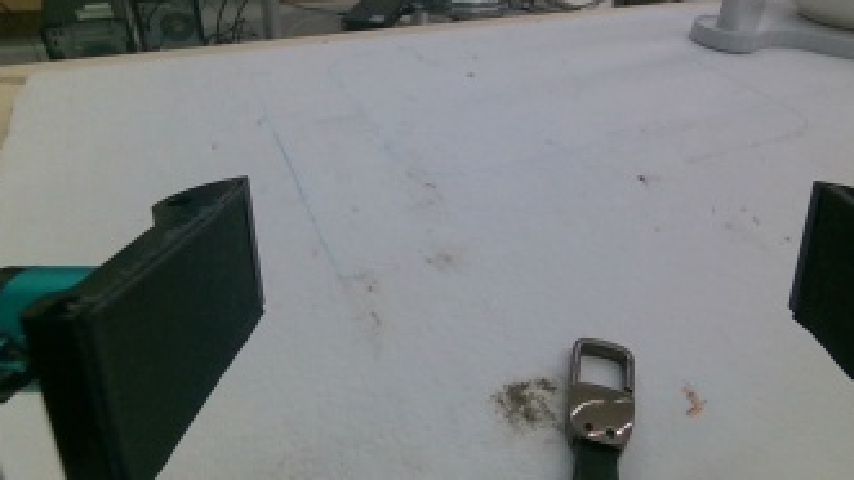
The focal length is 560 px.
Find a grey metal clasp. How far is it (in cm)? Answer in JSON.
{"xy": [599, 406], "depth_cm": 17.4}
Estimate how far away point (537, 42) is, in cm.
47.3
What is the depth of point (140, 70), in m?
0.371
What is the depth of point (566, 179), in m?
0.296
